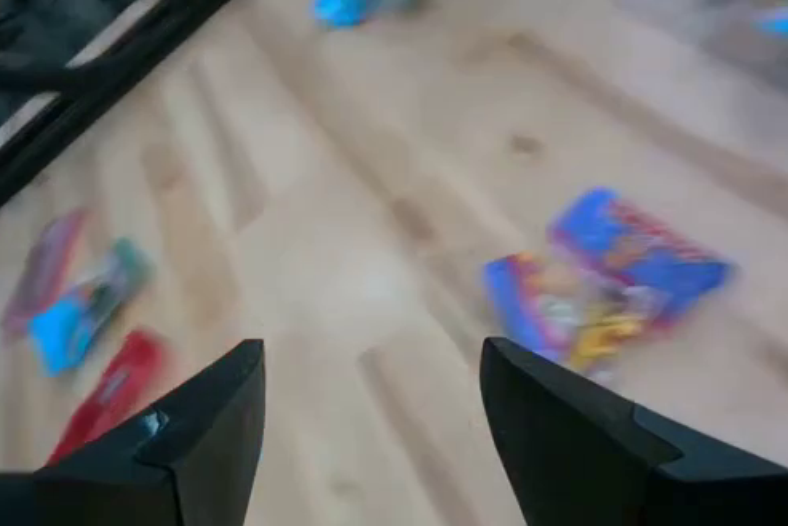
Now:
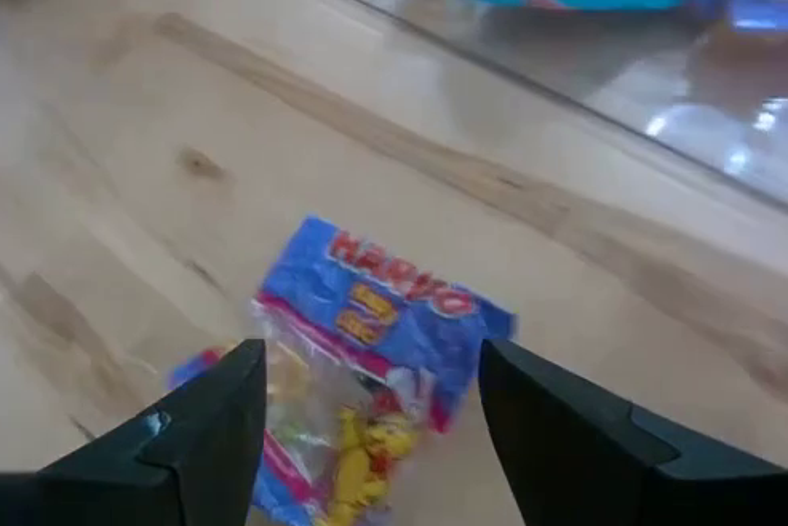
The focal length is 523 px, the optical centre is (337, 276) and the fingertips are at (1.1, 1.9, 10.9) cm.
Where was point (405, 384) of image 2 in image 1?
[642, 296]
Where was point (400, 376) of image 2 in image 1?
[639, 291]
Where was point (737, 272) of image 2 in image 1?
out of view
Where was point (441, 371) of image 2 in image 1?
[670, 293]
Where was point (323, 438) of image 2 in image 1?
[572, 318]
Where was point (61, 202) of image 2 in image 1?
[424, 156]
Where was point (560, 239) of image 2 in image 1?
out of view
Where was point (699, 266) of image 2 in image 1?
out of view
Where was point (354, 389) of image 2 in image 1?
[602, 293]
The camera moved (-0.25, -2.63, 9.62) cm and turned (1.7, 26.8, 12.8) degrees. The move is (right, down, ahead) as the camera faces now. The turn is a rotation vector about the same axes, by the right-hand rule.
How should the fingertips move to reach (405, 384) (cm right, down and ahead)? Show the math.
In image 1: (642, 296)
Lens distortion: small
Corrected for the turn = (642, 296) rotated by (-1.7, -26.8, -12.8) degrees = (369, 274)
Disparity in y = 274 - 384 = -110 px
Pixels from centre = 274 - 276 = -2 px
Depth = (focal length · move down - pixels from centre · move ahead) / disparity = (523 · (-2.63) - (-2) · 9.62) / (-110) = (-1375.49 - (-19.24)) / (-110) = -1356.25 / (-110) = 12.3 cm
Right of the camera = (x - centre x) · depth / focal length = (405 - 337) · 12.3 / 523 = 1.6 cm
Down from the camera = (y - centre y) · depth / focal length = (384 - 276) · 12.3 / 523 = 2.5 cm
From the fingertips = (right, down, depth) - fingertips = (1.6, 2.5, 12.3) - (1.1, 1.9, 10.9) = (0.5, 0.6, 1.4) cm
If I closed now, would that point be between the fingertips? maybe
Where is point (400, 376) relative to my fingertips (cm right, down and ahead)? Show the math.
In image 1: (639, 291)
Lens distortion: small
Corrected for the turn = (639, 291) rotated by (-1.7, -26.8, -12.8) degrees = (366, 271)
Disparity in y = 271 - 376 = -105 px
Pixels from centre = 271 - 276 = -5 px
Depth = (focal length · move down - pixels from centre · move ahead) / disparity = (523 · (-2.63) - (-5) · 9.62) / (-105) = (-1375.49 - (-48.1)) / (-105) = -1327.39 / (-105) = 12.6 cm
Right of the camera = (x - centre x) · depth / focal length = (400 - 337) · 12.6 / 523 = 1.5 cm
Down from the camera = (y - centre y) · depth / focal length = (376 - 276) · 12.6 / 523 = 2.4 cm
From the fingertips = (right, down, depth) - fingertips = (1.5, 2.4, 12.6) - (1.1, 1.9, 10.9) = (0.4, 0.5, 1.7) cm
If I closed now, would that point be between the fingertips? maybe
